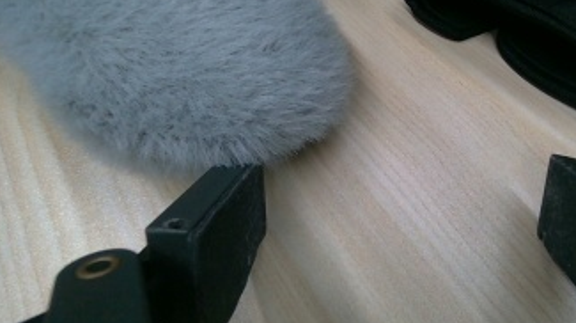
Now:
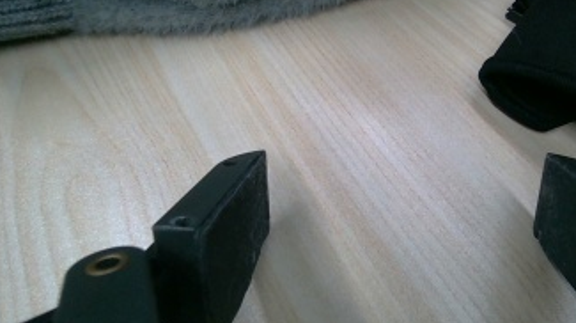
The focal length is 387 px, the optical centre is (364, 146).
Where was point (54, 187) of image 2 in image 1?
[25, 102]
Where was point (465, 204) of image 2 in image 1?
[389, 98]
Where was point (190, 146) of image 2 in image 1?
hidden
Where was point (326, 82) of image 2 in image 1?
hidden
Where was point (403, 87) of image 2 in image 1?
[339, 12]
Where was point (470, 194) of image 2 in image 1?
[394, 90]
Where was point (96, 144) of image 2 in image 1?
hidden
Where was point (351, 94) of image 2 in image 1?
hidden
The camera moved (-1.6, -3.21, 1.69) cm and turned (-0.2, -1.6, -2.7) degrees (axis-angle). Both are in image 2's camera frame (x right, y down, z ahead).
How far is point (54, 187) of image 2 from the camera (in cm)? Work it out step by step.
In image 1: (25, 102)
Lens distortion: small
Without the rotation = (25, 102) rotated by (0.2, 1.6, 2.7) degrees = (46, 86)
Parallax in y = 86 - 187 = -101 px
Pixels from centre = 86 - 146 = -60 px
Depth = (focal length · move down - pixels from centre · move ahead) / parallax = (387 · (-3.21) - (-60) · 1.69) / (-101) = (-1242.27 - (-101.4)) / (-101) = -1140.87 / (-101) = 11.3 cm
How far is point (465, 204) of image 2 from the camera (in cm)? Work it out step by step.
In image 1: (389, 98)
Lens distortion: small
Without the rotation = (389, 98) rotated by (0.2, 1.6, 2.7) degrees = (402, 98)
Parallax in y = 98 - 204 = -106 px
Pixels from centre = 98 - 146 = -48 px
Depth = (focal length · move down - pixels from centre · move ahead) / parallax = (387 · (-3.21) - (-48) · 1.69) / (-106) = (-1242.27 - (-81.12)) / (-106) = -1161.15 / (-106) = 11.0 cm
